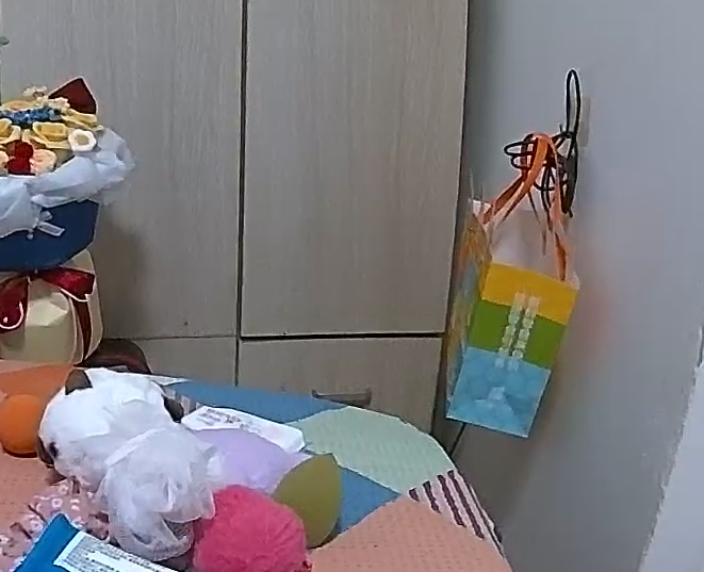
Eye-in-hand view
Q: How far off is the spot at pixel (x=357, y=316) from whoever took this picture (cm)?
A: 128.1 cm from the camera.
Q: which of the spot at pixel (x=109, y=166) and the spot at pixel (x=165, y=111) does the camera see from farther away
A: The spot at pixel (x=165, y=111) is the farther one.
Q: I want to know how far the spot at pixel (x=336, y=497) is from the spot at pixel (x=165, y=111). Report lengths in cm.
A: ~82.0 cm
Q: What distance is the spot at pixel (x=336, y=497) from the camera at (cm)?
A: It's roughly 43.0 cm from the lens.
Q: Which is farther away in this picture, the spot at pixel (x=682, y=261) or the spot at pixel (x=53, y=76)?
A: The spot at pixel (x=53, y=76).
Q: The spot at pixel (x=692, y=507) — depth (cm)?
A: Looks like 70.8 cm.
